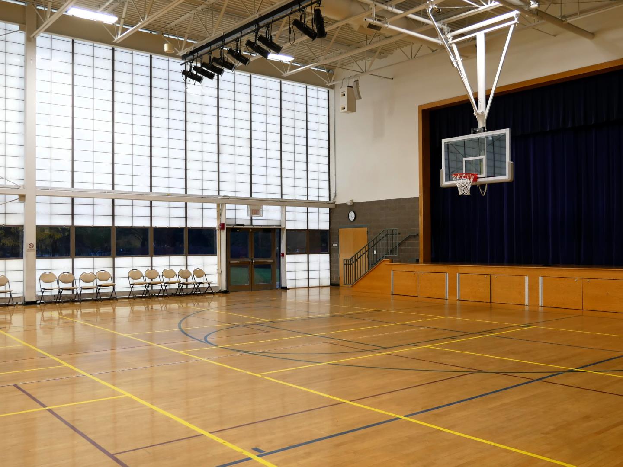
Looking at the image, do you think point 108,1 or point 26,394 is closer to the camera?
point 26,394

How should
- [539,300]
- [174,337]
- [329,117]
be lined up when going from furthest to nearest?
[329,117] > [539,300] > [174,337]

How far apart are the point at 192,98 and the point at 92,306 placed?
7.35 meters

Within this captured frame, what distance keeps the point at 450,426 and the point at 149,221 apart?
14.6m

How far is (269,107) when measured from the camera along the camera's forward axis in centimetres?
2042

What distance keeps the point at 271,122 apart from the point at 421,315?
416 inches

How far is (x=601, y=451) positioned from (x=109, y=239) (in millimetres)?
15433

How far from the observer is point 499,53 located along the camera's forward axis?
52.9 ft

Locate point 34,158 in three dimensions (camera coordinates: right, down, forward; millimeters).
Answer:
(-7327, -1989, 15633)

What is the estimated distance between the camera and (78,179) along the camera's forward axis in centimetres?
1663

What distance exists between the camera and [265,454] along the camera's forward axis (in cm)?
413

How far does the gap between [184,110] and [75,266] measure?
5.85 metres

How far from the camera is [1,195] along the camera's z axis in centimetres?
1562

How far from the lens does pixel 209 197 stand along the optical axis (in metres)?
18.5

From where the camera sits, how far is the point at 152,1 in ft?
46.6

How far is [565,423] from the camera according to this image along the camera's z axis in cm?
466

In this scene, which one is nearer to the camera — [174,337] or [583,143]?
[174,337]

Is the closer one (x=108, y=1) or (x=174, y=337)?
(x=174, y=337)

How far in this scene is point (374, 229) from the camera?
65.2 feet

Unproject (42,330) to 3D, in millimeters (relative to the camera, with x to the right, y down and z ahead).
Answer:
(-4941, 1781, 10857)

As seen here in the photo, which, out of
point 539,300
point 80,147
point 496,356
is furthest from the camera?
point 80,147

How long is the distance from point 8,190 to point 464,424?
1406 centimetres

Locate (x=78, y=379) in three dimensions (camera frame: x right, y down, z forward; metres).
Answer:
(-2.64, 1.66, 6.68)
